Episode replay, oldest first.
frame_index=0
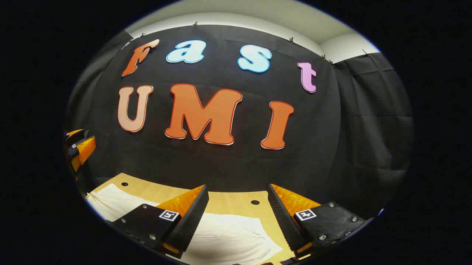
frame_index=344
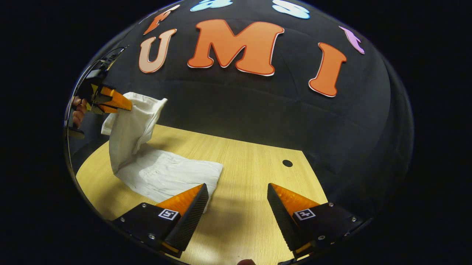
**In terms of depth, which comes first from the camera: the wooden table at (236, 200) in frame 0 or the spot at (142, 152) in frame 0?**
spot at (142, 152) in frame 0

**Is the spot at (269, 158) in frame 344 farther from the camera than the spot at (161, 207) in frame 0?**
yep

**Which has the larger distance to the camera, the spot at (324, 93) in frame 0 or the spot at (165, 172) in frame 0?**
spot at (324, 93) in frame 0

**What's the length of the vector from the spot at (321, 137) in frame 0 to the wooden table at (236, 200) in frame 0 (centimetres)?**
78.7

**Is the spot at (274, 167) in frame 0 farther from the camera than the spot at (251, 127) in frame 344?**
yep

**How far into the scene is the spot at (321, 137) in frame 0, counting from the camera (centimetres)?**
73.5

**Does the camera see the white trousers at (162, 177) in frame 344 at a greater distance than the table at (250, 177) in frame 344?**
nope

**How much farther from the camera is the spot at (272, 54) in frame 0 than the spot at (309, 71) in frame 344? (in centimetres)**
30.3

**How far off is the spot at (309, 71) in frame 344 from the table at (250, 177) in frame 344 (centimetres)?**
37.0

